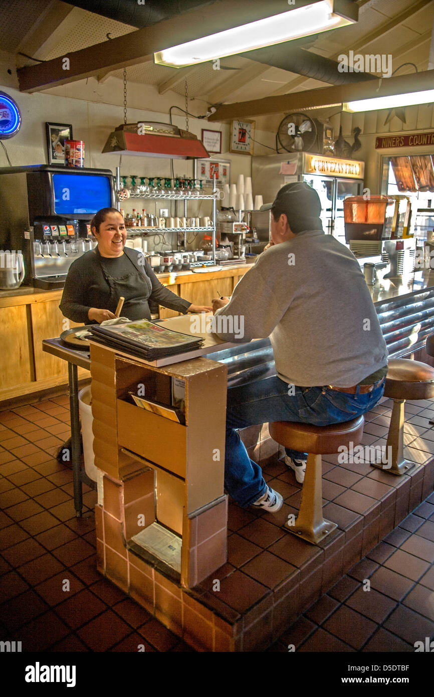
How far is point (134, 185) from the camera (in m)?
5.99
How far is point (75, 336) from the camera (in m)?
2.51
